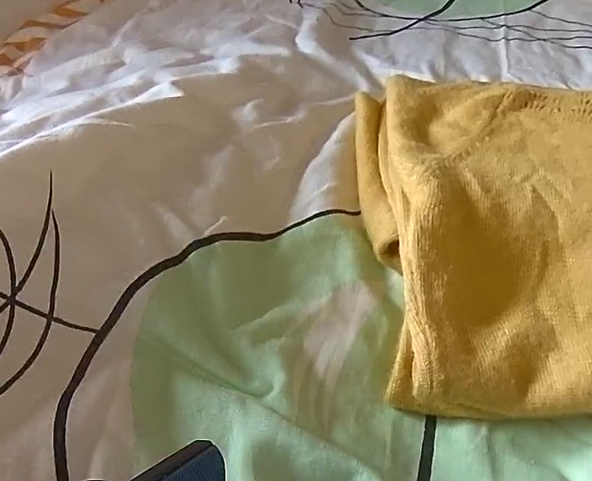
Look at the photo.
- Distance from camera: which is greater, the point at column 55, row 32 or the patterned duvet cover at column 181, row 115?
- the point at column 55, row 32
- What's the camera's distance to the point at column 222, row 58?
- ~431 mm
- The point at column 118, row 46 and the point at column 548, row 327: which is further from the camera?
- the point at column 118, row 46
